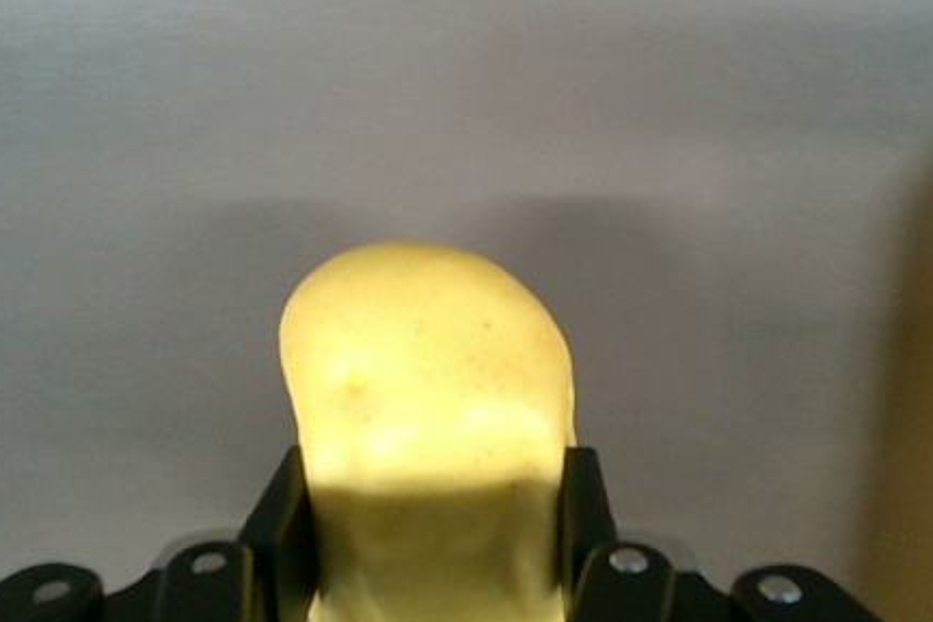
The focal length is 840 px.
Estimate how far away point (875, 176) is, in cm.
21.3
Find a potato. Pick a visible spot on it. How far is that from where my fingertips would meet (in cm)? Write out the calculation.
Where the fingertips would meet: at (442, 528), depth ≈ 16.4 cm
Potato: at (428, 484), depth ≈ 13.9 cm
Forward = object depth - fingertip depth = 13.9 - 16.4 = -2.5 cm
Right of the fingertips ≈ -0.1 cm
Down from the fingertips ≈ -1.7 cm
Straight-line distance = √(forward² + right² + down²) = √((-2.5)² + (-0.1)² + (-1.7)²) = 3.0 cm
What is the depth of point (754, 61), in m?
0.21
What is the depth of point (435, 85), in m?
0.21
